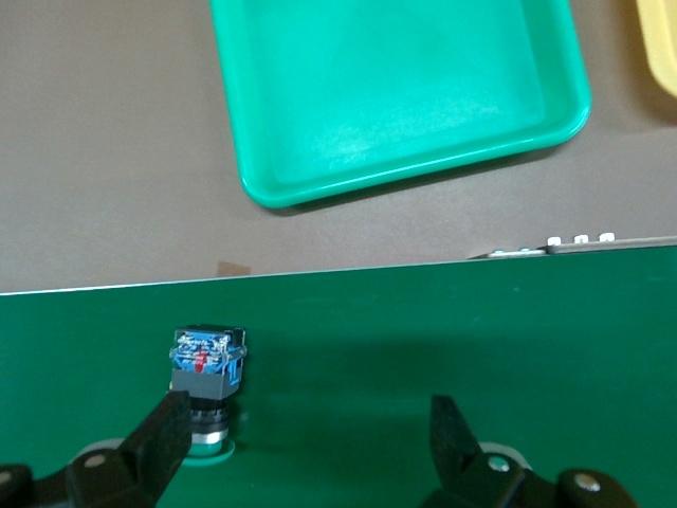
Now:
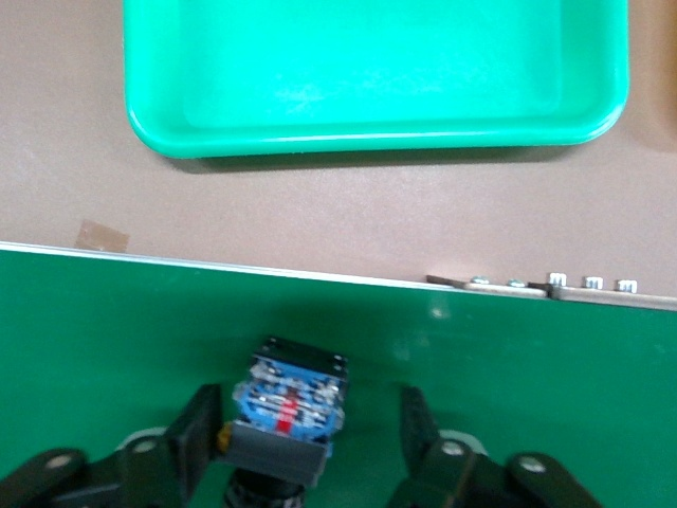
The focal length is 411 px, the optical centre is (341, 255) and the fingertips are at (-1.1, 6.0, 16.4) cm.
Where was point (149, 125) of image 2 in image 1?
[256, 189]
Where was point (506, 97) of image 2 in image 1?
[502, 119]
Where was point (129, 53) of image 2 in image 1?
[237, 144]
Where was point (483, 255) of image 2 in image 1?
[507, 237]
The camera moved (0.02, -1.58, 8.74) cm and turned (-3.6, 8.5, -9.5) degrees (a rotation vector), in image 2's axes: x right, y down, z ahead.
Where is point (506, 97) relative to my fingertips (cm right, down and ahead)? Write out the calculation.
In image 1: (502, 119)
Lens distortion: small
Corrected for the turn = (502, 119) rotated by (3.6, -8.5, 9.5) degrees = (459, 120)
Disparity in x = 459 - 506 = -47 px
Pixels from centre = 459 - 341 = 118 px
Depth = (focal length × move right - pixels from centre × move ahead) / disparity = (411 × 0.02 - 118 × 8.74) / (-47) = (8.22 - 1031.32) / (-47) = -1023.1 / (-47) = 21.8 cm
Right of the camera = (x - centre x) × depth / focal length = (506 - 341) × 21.8 / 411 = 8.8 cm
Down from the camera = (y - centre y) × depth / focal length = (97 - 255) × 21.8 / 411 = -8.4 cm
Offset = (right, down, depth) - fingertips = (8.8, -8.4, 21.8) - (-1.1, 6.0, 16.4) = (9.9, -14.4, 5.4) cm
Between the fingers? no
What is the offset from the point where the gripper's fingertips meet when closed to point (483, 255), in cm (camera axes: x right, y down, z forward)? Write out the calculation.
In image 1: (507, 237)
Lens distortion: small
Corrected for the turn = (507, 237) rotated by (3.6, -8.5, 9.5) degrees = (443, 234)
Disparity in x = 443 - 483 = -40 px
Pixels from centre = 443 - 341 = 102 px
Depth = (focal length × move right - pixels from centre × move ahead) / disparity = (411 × 0.02 - 102 × 8.74) / (-40) = (8.22 - 891.48) / (-40) = -883.26 / (-40) = 22.1 cm
Right of the camera = (x - centre x) × depth / focal length = (483 - 341) × 22.1 / 411 = 7.6 cm
Down from the camera = (y - centre y) × depth / focal length = (255 - 255) × 22.1 / 411 = 0.0 cm
Offset = (right, down, depth) - fingertips = (7.6, 0.0, 22.1) - (-1.1, 6.0, 16.4) = (8.7, -6.0, 5.7) cm
Between the fingers? no
